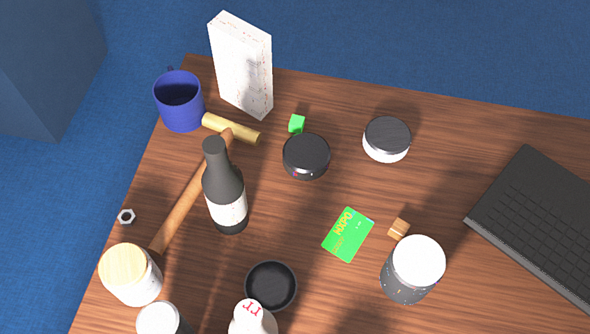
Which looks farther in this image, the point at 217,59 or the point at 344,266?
the point at 217,59

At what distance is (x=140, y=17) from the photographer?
2.101 metres

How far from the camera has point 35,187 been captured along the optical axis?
1.674 m

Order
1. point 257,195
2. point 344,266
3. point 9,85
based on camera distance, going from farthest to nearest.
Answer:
point 9,85 → point 257,195 → point 344,266

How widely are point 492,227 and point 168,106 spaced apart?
1.913 ft

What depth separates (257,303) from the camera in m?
0.503

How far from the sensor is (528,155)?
0.861 m

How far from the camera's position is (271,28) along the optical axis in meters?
2.083

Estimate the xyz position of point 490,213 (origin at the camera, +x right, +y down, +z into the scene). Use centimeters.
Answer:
(32.8, 7.9, 80.0)

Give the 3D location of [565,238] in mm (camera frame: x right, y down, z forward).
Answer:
(445, 117, 781)

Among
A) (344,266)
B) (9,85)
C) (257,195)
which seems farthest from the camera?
(9,85)

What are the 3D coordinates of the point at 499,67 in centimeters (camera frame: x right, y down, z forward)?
(86.0, -41.9, 199.7)

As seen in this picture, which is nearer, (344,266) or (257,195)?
(344,266)

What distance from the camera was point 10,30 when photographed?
4.632ft

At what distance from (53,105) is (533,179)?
1550 millimetres

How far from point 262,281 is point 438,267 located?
267mm

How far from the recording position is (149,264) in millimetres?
675

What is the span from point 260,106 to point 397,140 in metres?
0.254

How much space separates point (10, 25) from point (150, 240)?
40.39 inches

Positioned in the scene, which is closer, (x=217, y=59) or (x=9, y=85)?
(x=217, y=59)

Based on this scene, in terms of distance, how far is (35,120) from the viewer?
1.633m

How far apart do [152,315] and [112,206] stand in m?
1.150

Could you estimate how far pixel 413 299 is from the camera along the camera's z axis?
2.302 feet
